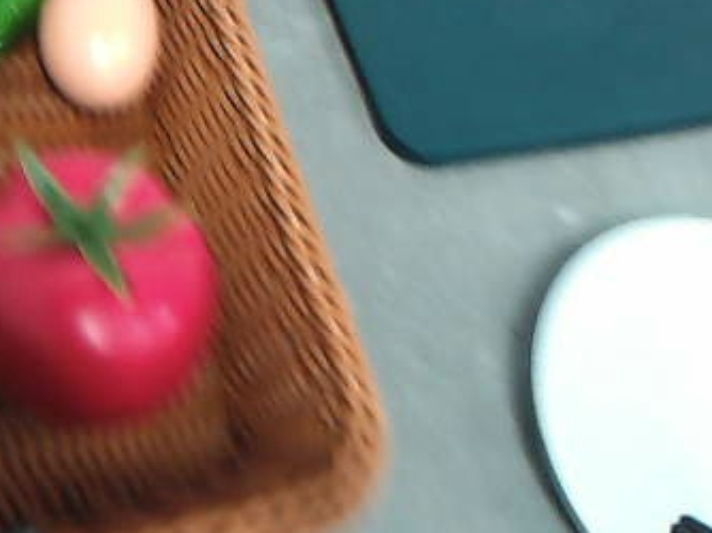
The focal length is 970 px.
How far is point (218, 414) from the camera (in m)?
0.344
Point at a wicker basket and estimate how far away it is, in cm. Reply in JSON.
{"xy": [303, 318], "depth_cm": 31.6}
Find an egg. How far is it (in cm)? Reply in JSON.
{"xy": [99, 37], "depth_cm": 35.4}
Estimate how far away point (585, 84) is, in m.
0.476
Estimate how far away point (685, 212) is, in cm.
46.2
